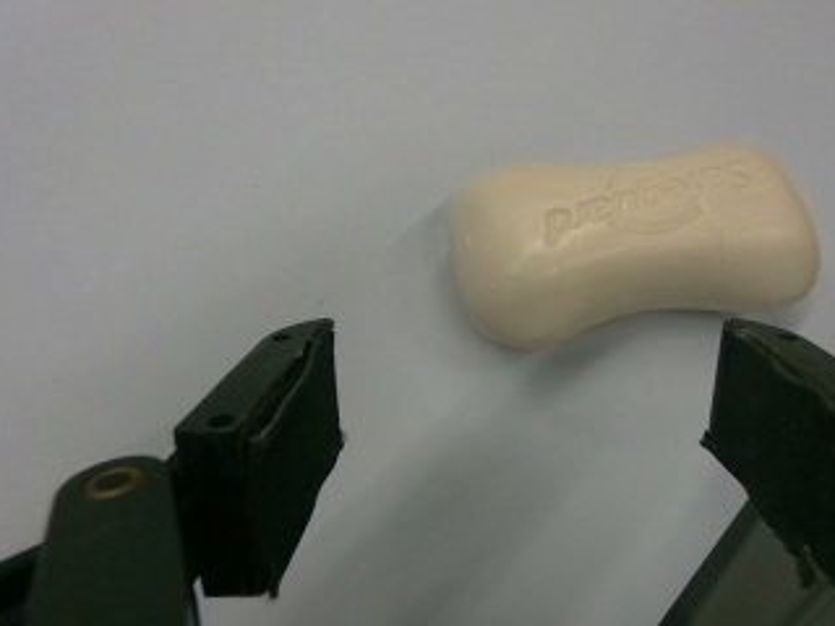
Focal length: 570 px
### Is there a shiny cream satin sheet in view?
no

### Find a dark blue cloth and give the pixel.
There isn't a dark blue cloth in this view.

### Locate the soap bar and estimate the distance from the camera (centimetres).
(632, 241), 14 centimetres

